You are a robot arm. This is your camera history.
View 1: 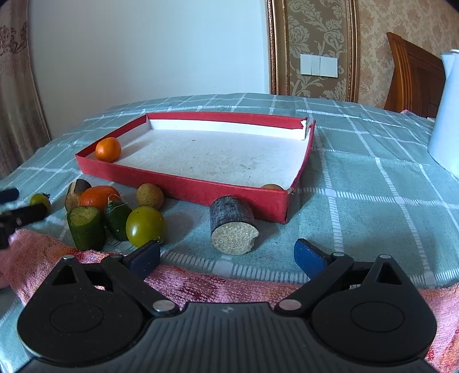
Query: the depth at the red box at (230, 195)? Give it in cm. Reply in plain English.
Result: Close to 17.7 cm.
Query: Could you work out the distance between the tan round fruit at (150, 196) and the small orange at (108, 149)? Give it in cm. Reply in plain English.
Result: Straight line: 15.6 cm.
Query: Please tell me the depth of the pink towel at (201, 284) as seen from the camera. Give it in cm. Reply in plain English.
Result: The camera is 12.1 cm from the pink towel at (201, 284).
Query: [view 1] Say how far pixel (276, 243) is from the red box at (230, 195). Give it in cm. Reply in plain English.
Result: roughly 5.4 cm
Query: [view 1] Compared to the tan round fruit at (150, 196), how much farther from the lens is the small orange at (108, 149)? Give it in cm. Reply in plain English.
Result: Looks like 9.2 cm.
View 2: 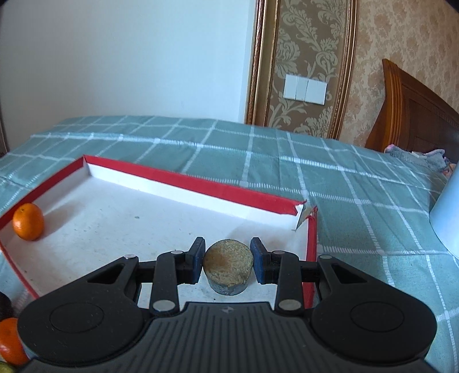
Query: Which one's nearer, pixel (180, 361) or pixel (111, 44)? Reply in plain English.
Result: That's pixel (180, 361).
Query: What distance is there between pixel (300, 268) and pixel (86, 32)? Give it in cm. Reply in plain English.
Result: It's about 95.5 cm.
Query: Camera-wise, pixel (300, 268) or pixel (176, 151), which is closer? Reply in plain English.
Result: Pixel (300, 268) is nearer the lens.
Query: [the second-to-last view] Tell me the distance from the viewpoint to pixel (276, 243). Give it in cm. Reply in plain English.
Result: It's roughly 16.2 cm from the lens.
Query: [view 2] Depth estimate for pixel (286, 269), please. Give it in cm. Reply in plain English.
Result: Depth: 7.9 cm.
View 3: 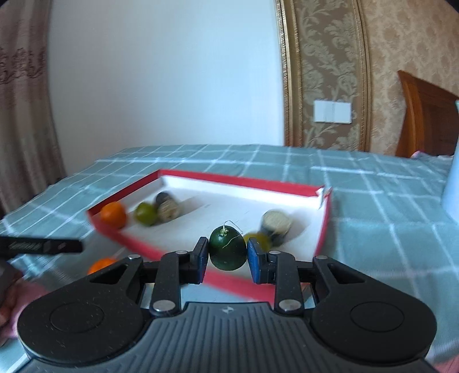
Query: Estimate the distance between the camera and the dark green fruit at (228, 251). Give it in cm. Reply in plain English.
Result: It's roughly 13.2 cm from the lens.
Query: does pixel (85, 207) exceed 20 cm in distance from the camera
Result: yes
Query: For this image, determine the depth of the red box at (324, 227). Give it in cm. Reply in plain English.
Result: I'd estimate 21.4 cm.
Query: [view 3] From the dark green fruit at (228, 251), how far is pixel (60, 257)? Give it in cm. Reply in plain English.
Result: Estimated: 26.4 cm.
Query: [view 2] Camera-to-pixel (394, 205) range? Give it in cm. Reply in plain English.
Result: I'd say 28.0 cm.
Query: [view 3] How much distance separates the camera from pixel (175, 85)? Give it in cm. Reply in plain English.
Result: Somewhere near 82.7 cm.
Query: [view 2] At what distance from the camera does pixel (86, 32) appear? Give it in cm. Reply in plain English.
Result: About 50.9 cm from the camera.
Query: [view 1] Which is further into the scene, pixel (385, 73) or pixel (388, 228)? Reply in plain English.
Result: Pixel (385, 73), by depth.
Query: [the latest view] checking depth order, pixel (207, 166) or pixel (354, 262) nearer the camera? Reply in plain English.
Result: The nearer one is pixel (354, 262).
